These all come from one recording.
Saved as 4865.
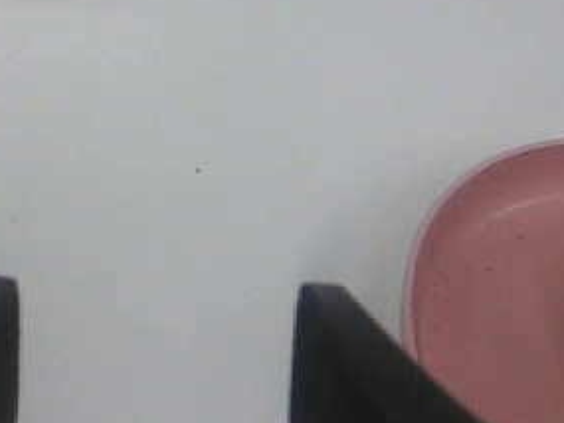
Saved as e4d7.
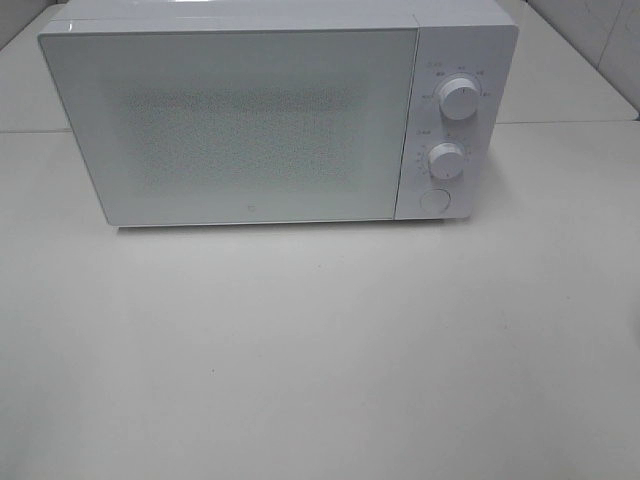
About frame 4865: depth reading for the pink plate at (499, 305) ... 402 millimeters
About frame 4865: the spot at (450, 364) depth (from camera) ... 100 millimeters
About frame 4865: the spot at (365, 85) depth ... 483 millimeters
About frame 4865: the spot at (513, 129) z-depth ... 472 millimeters
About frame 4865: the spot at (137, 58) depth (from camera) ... 483 millimeters
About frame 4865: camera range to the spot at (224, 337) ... 396 millimeters
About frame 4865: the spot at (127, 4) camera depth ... 505 millimeters
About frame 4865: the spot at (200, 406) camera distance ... 379 millimeters
